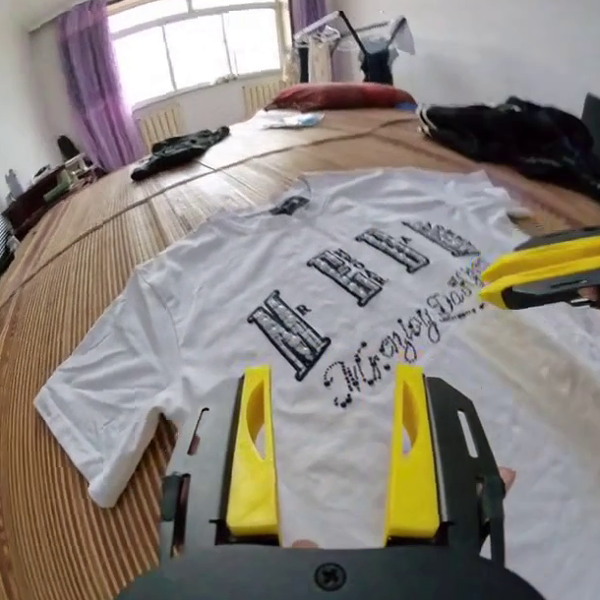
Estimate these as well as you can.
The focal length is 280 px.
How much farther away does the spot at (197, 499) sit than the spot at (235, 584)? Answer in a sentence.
It's 26 millimetres farther away.
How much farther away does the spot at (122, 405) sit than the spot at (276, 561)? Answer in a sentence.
It's 145 millimetres farther away.
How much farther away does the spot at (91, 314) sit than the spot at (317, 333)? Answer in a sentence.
It's 90 millimetres farther away.
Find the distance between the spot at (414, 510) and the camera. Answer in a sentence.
I'd estimate 53 millimetres.
